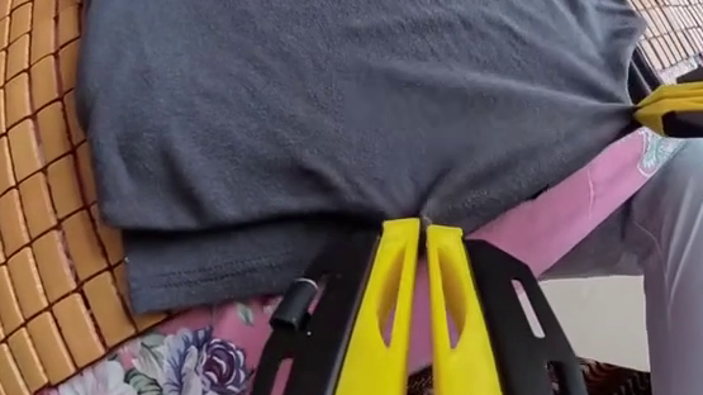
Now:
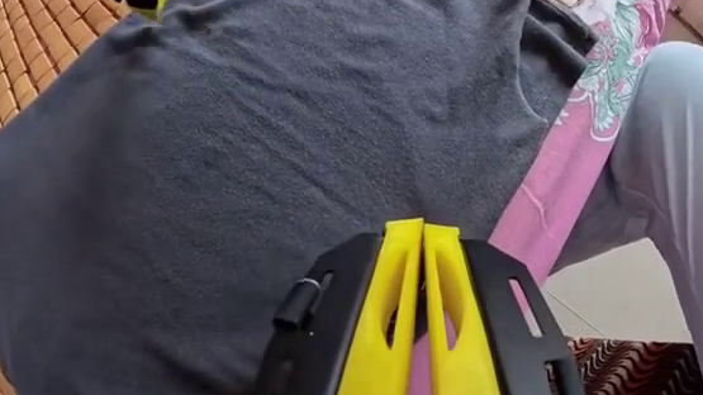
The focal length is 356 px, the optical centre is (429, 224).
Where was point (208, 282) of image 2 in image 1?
[350, 117]
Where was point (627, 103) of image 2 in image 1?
[666, 158]
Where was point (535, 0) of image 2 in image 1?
[636, 51]
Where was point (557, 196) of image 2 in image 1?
[602, 192]
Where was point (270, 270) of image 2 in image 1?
[407, 132]
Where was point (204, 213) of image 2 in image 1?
[366, 66]
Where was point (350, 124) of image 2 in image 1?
[495, 64]
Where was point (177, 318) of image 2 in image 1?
[308, 133]
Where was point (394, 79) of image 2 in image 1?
[532, 51]
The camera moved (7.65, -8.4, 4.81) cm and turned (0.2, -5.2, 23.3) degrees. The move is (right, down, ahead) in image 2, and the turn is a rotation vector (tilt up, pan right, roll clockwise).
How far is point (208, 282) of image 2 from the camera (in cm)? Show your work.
Same point in image 1: (350, 117)
Lens distortion: too large to triangulate
Depth by eye ≈ 19.0 cm
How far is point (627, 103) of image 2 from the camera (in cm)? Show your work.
Same point in image 1: (666, 158)
Lens distortion: too large to triangulate
Depth by eye ≈ 32.5 cm
